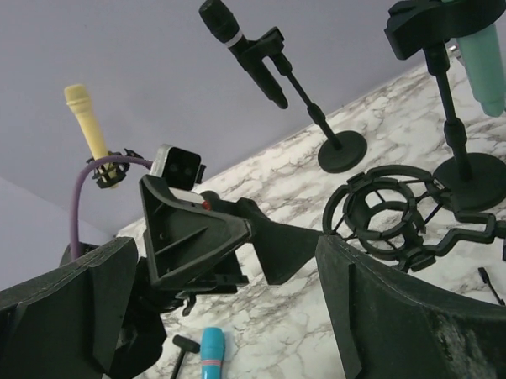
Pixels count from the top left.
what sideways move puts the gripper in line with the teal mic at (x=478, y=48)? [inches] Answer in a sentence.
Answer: The left-right offset of the teal mic at (x=478, y=48) with respect to the end effector is 9.9 inches to the right.
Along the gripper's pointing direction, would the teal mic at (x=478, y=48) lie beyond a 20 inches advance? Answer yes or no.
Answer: No.
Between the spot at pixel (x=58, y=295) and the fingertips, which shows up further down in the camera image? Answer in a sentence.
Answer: The spot at pixel (x=58, y=295) is further down in the camera image.
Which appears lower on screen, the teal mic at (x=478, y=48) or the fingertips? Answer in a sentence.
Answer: The fingertips are lower in the frame.
